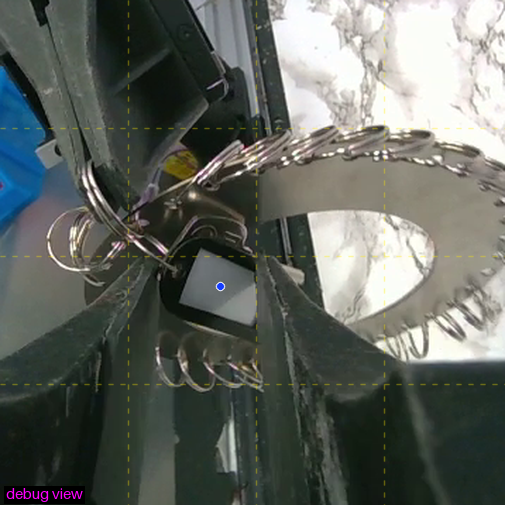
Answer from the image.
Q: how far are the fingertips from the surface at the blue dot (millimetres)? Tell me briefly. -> Close to 13 mm.
